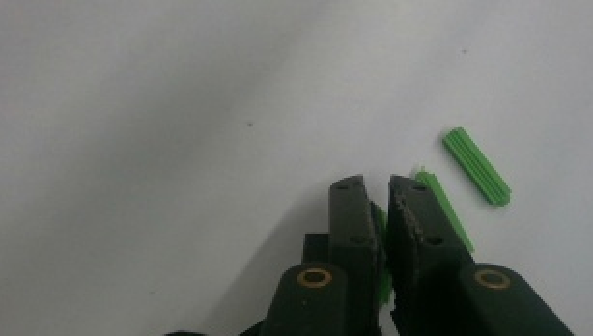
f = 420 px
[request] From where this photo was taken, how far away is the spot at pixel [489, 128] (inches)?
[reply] Maybe 4.8 in.
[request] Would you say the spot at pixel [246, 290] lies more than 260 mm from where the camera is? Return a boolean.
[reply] False
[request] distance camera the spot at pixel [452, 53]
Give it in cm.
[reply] Approximately 13.1 cm.
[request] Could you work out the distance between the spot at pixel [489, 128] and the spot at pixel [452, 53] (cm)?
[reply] approx 2.8 cm
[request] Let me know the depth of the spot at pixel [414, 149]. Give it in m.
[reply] The camera is 0.119 m from the spot at pixel [414, 149].
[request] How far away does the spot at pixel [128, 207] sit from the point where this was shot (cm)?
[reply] That's 11.4 cm.
